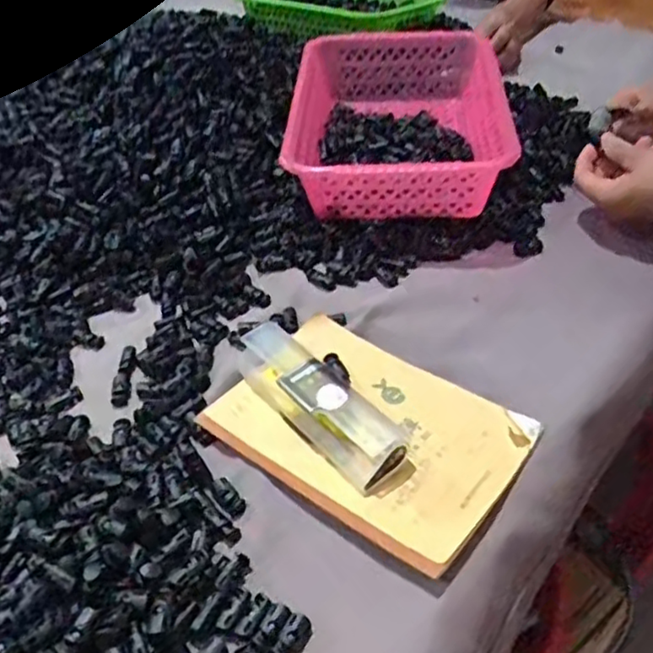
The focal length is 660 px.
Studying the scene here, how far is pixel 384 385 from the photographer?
51.3 cm

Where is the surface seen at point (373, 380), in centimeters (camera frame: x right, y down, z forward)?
(3.7, 4.2, 51.7)

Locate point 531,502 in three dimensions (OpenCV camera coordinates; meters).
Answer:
(0.138, 0.119, 0.445)

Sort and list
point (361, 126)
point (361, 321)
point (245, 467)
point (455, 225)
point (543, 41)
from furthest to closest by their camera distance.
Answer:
point (543, 41)
point (361, 126)
point (455, 225)
point (361, 321)
point (245, 467)

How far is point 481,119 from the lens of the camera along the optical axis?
2.187 feet

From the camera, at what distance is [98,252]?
2.074 ft

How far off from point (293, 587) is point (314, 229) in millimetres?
344

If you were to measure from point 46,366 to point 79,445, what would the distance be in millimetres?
95

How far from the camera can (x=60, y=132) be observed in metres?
0.747

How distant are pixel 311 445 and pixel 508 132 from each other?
347 mm

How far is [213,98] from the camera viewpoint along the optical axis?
70.9 cm

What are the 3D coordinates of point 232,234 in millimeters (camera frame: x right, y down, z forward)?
(-90, -87, 630)

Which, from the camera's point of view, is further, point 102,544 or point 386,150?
point 386,150

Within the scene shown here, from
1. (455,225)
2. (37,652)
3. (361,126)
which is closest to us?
(37,652)

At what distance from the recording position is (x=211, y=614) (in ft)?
1.250

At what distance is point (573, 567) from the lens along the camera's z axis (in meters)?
0.588

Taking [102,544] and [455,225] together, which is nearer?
[102,544]

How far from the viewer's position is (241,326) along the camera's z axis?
1.890ft

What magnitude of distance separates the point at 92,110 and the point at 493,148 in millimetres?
445

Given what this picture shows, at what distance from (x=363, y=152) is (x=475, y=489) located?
0.373m

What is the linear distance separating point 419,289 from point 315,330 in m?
0.110

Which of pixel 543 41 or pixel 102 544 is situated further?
pixel 543 41

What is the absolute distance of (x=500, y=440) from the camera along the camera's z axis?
0.459 m
